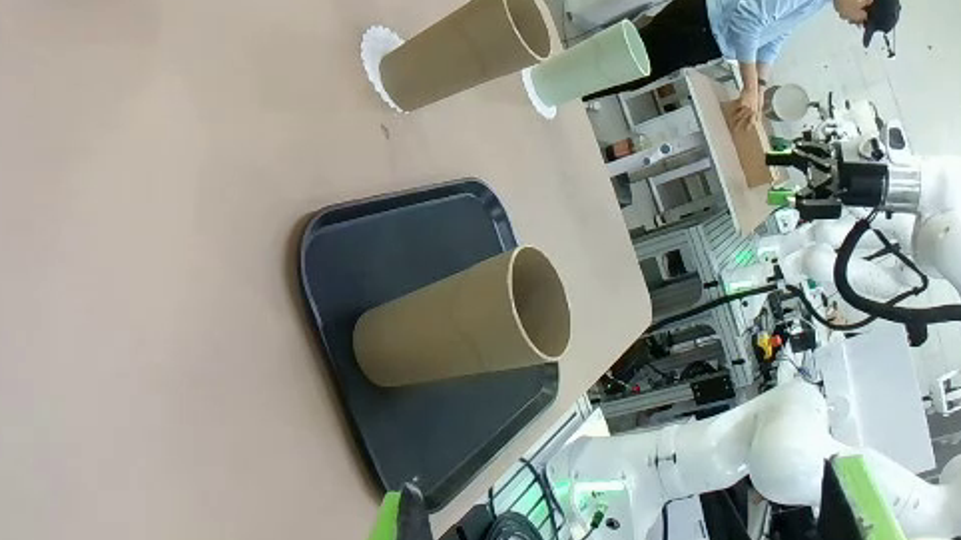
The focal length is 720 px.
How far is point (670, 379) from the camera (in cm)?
287.9
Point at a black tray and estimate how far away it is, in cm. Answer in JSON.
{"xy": [373, 248], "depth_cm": 61.2}
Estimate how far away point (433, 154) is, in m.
0.739
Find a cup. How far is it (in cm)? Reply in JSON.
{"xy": [489, 317], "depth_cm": 48.9}
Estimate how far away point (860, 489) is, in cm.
11.5
